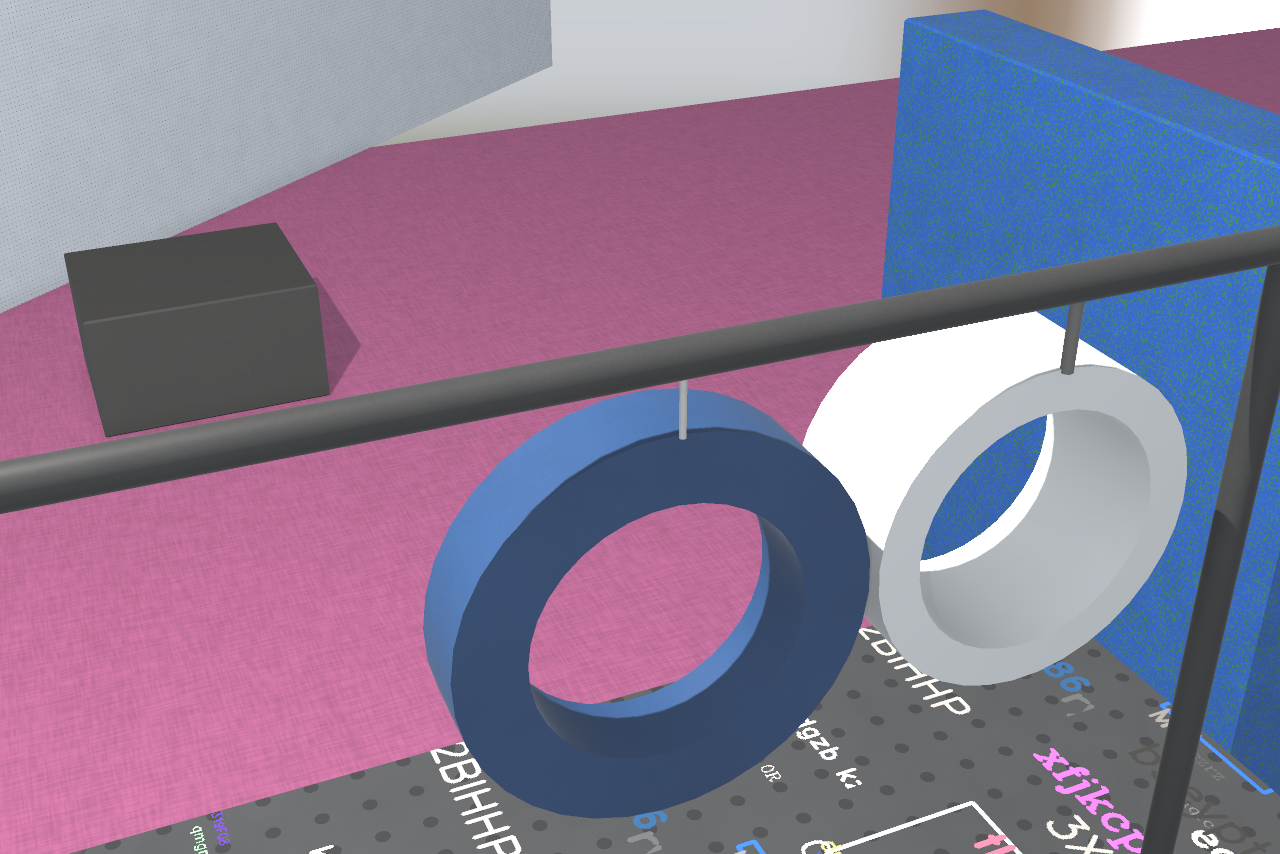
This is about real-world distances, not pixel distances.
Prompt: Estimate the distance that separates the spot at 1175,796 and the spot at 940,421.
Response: 18.6 cm

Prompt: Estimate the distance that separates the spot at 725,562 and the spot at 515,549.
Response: 218.8 cm

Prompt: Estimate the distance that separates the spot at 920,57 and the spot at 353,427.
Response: 197.5 cm

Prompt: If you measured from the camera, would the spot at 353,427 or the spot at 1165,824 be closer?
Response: the spot at 353,427

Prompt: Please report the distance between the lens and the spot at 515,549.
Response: 34.3 cm

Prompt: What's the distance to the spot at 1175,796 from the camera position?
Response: 48.7 cm

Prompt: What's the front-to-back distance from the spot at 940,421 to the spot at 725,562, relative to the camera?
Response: 212.9 cm

